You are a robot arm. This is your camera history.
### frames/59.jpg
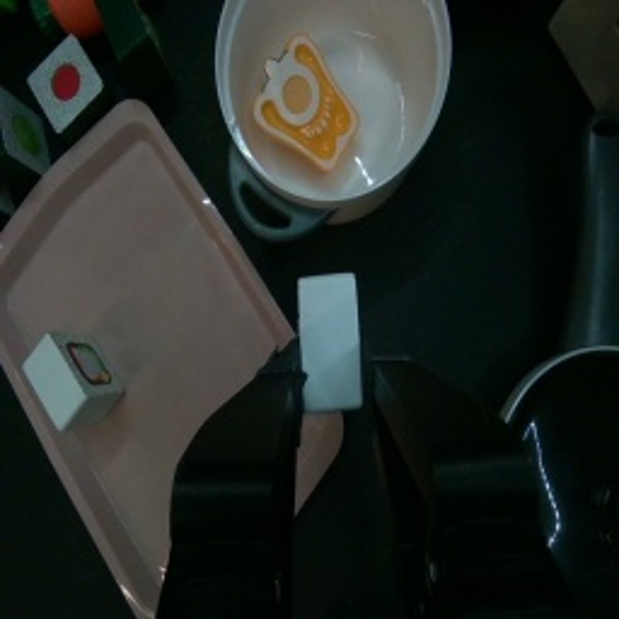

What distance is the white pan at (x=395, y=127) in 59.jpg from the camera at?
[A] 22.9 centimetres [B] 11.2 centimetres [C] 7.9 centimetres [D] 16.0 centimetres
[A]
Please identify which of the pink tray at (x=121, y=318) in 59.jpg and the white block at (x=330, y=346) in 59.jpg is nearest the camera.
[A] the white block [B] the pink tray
[A]
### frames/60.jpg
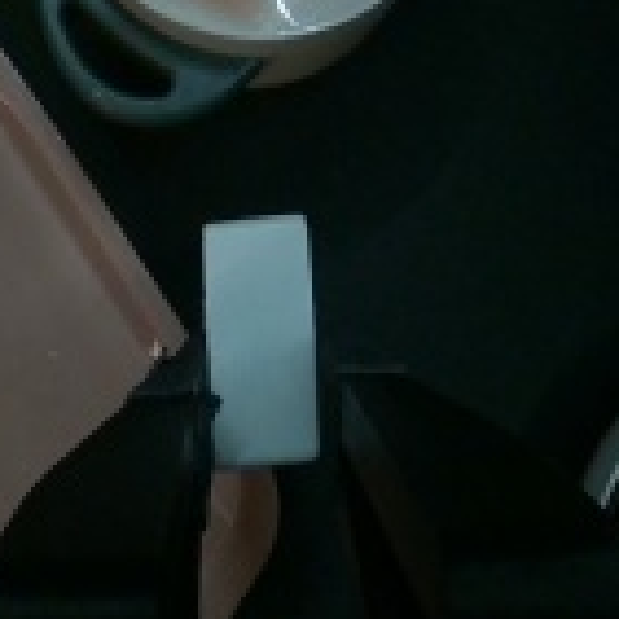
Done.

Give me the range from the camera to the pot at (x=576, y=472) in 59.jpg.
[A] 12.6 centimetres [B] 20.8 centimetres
[B]
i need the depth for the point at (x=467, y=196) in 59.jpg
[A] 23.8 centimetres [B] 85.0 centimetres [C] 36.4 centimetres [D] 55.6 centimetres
[A]
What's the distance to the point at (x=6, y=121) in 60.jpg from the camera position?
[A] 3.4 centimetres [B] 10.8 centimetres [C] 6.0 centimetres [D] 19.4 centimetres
[D]
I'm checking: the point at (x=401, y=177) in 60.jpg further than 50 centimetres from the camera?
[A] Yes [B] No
[B]
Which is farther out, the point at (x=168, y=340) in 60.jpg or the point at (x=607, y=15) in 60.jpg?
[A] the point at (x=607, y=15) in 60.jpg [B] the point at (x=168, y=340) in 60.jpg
[A]
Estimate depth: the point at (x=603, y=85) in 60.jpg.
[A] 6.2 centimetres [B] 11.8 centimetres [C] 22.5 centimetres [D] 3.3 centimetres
[C]
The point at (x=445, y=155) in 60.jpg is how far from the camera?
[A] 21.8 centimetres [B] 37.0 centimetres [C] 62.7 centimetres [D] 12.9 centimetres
[A]
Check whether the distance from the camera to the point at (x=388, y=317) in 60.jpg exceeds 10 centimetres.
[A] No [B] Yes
[B]
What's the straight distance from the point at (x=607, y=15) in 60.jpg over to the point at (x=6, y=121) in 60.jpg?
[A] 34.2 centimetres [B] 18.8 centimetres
[B]
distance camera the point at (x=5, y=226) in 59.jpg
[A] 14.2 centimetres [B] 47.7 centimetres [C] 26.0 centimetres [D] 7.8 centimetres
[C]
